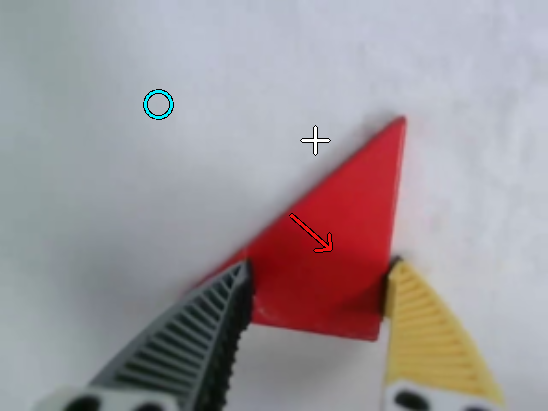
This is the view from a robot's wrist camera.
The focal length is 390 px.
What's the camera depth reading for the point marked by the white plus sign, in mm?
115mm
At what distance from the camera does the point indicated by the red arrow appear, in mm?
118mm
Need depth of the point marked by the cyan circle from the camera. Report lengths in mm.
121mm
